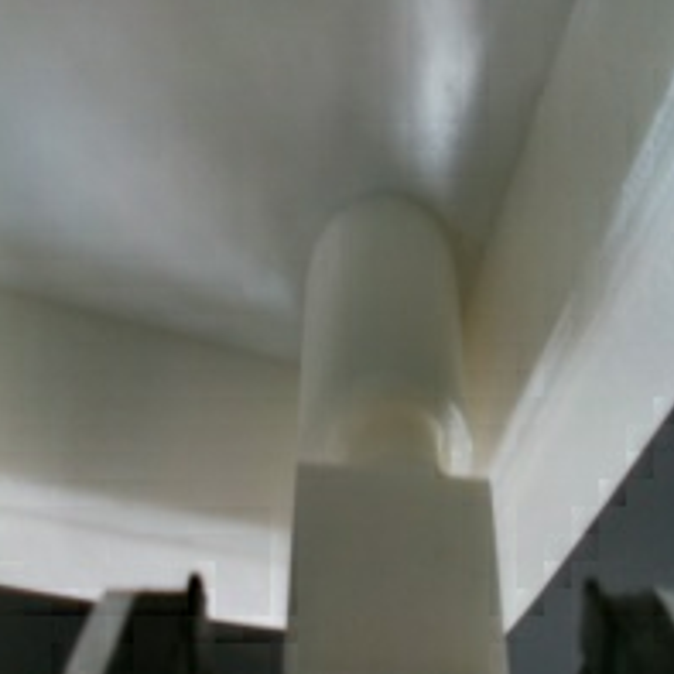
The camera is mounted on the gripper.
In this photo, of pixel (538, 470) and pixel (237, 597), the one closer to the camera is pixel (538, 470).
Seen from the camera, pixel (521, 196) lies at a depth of 10.1 centimetres.
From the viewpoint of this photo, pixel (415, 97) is 9.9 centimetres away.
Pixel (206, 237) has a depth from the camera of 11.4 centimetres.
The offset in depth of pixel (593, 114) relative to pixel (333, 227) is -2.9 centimetres.
